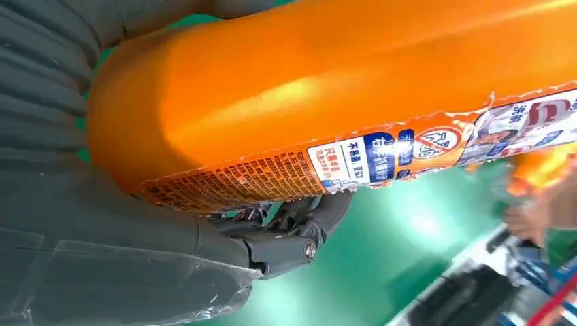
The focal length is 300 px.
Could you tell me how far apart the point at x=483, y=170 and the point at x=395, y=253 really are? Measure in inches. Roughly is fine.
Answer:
8
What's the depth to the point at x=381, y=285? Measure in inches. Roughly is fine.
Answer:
21
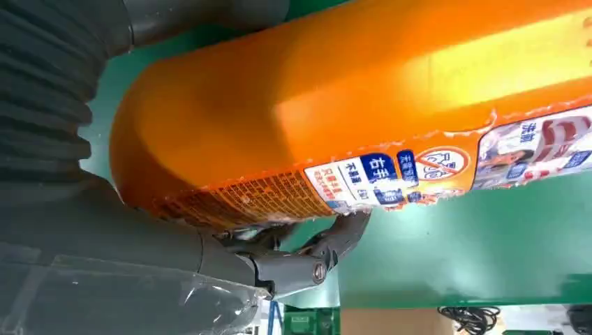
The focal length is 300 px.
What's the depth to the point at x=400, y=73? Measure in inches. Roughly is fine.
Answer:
3
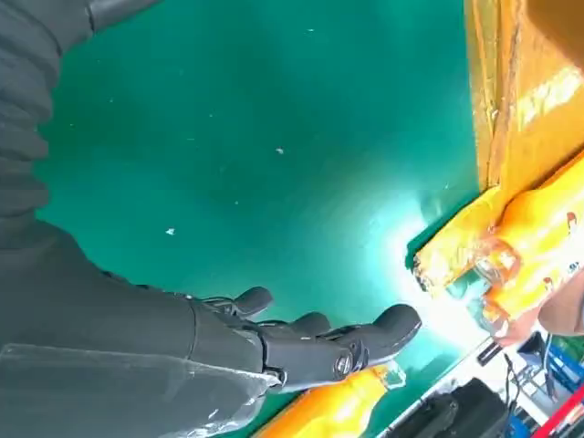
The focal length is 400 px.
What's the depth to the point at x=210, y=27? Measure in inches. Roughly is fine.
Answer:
8
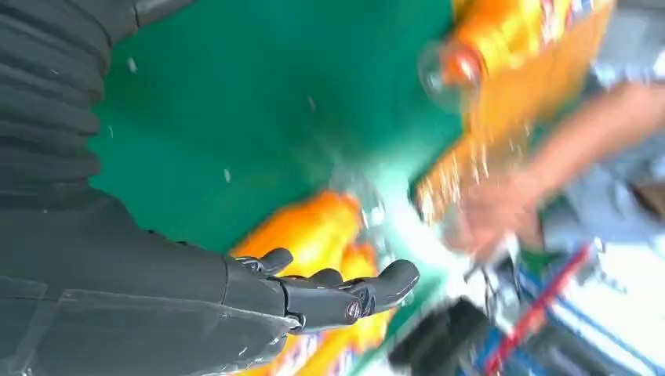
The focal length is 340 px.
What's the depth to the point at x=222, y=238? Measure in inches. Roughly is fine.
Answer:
11
